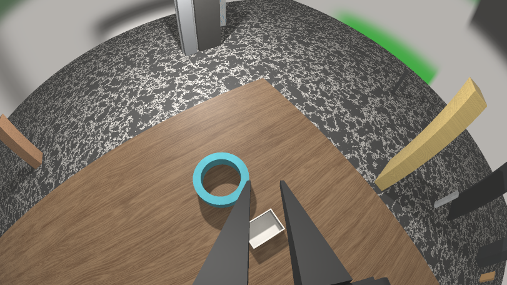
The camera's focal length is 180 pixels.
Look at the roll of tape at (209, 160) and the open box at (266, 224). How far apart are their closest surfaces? About 1.7 inches.
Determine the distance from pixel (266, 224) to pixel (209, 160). About 6.4 inches.
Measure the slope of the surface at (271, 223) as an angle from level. About 0 deg.
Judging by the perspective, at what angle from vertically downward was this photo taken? About 33 deg.
